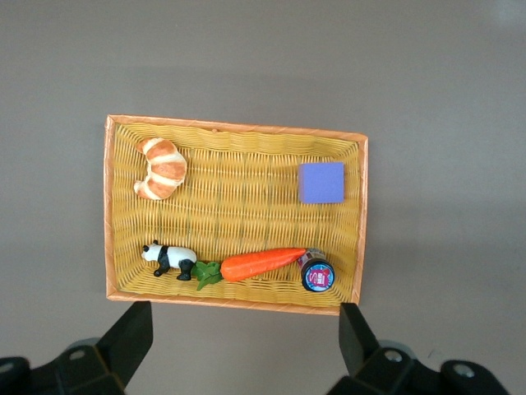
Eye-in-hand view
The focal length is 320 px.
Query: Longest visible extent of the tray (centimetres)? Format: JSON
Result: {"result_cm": 39.6}
